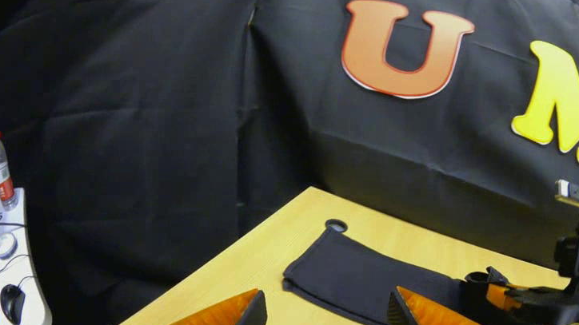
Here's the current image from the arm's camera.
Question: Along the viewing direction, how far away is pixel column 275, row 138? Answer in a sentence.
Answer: Pixel column 275, row 138 appears at a camera distance of 0.740 m.

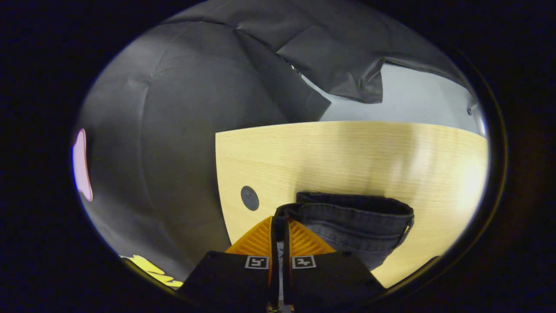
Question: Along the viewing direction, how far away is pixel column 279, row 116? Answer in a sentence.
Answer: Pixel column 279, row 116 appears at a camera distance of 0.453 m.

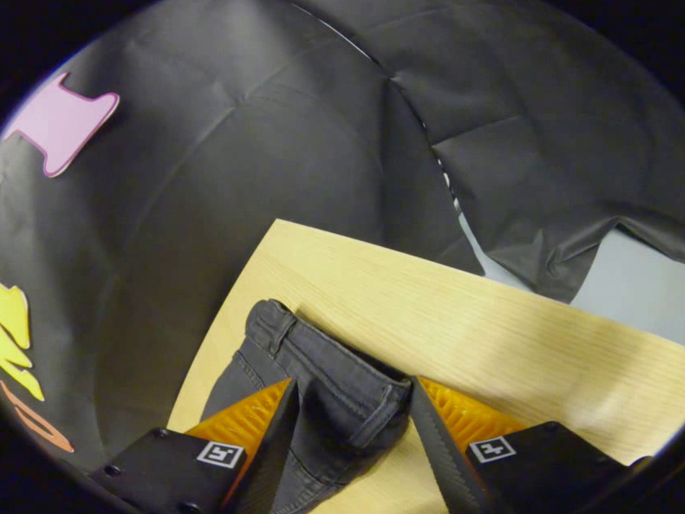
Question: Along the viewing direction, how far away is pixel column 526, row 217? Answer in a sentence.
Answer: Pixel column 526, row 217 appears at a camera distance of 0.650 m.

